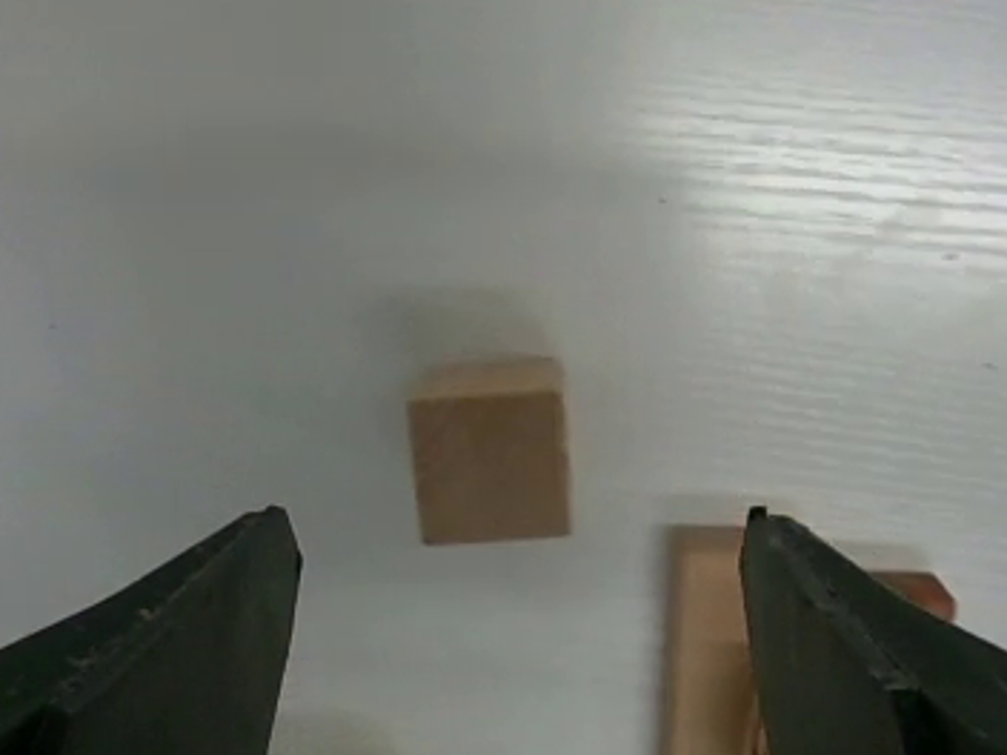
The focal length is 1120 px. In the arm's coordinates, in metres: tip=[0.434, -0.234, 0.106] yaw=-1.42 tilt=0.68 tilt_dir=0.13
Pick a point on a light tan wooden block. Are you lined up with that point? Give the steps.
Light tan wooden block: pixel (490, 461)
Where the gripper would land, going straight down: (519, 427)
Gap right in the picture ≈ -0.006 m
Gap up in the picture ≈ -0.006 m
Picture right, in the arm's axes = (cos(yaw), sin(yaw)) = (cos(-1.42), sin(-1.42)) = (0.150, -0.989)
Picture up, in the arm's axes = (-sin(yaw), cos(yaw)) = (0.989, 0.150)
Move = gap right × picture right + gap up × picture up = -0.006 × (0.150, -0.989) + (-0.006) × (0.989, 0.150) = (-0.007, 0.005) m
Target = tip + move = (0.434, -0.234) + (-0.007, 0.005) = (0.427, -0.229) m
Length of the move = √((-0.007)² + 0.005²) = 0.009 m
Lined up (within 0.02 m)? 0.009 < 0.02, so yes
